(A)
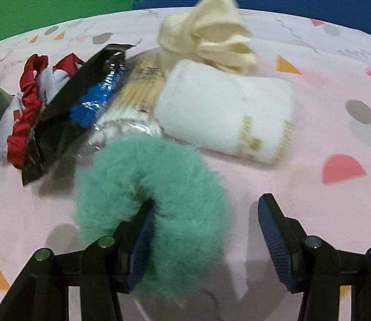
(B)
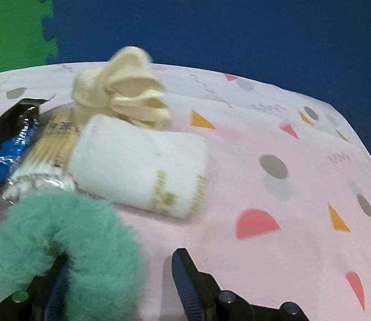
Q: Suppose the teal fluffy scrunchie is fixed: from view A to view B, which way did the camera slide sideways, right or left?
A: right
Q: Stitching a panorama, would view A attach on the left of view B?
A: yes
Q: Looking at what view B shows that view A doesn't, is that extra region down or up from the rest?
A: up
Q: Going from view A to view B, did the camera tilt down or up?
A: up
